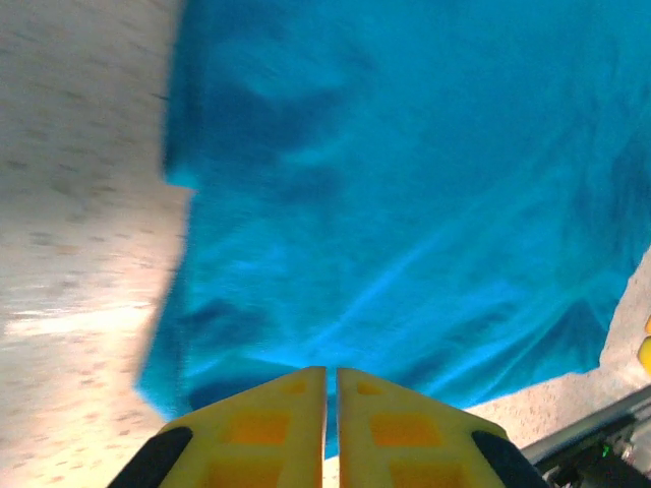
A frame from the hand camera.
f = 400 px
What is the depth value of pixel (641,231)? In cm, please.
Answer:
28 cm.
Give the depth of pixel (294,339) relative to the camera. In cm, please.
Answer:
15 cm.
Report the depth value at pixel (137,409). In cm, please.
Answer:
14 cm.
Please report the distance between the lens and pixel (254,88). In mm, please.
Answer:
111 mm.
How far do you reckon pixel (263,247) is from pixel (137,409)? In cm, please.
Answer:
8 cm.
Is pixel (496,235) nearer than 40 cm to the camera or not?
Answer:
Yes.
